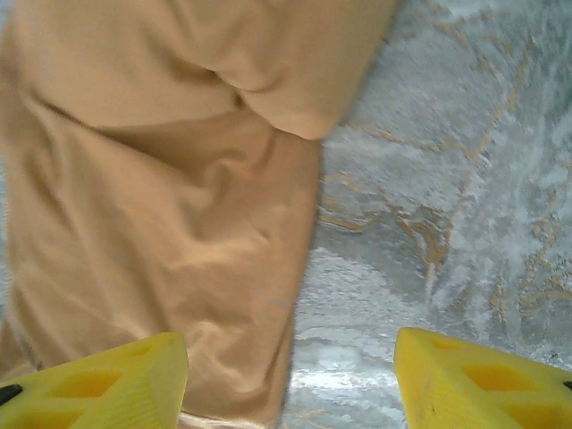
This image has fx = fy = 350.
**Question:** I want the one farther from the camera, the point at x=408, y=46 or the point at x=41, y=237.
**Answer:** point at x=41, y=237

**Question:** Out of the point at x=258, y=31 and the point at x=263, y=407, which one is the farther away?
**Answer:** point at x=263, y=407

**Question:** Check whether the distance from the camera to the point at x=254, y=317 exceeds 350 mm. Answer yes or no.
**Answer:** no

**Question:** Roughly how much farther back than the point at x=337, y=147 is the point at x=25, y=202? Give it in mm. Leave out the unit.
**Answer:** 31

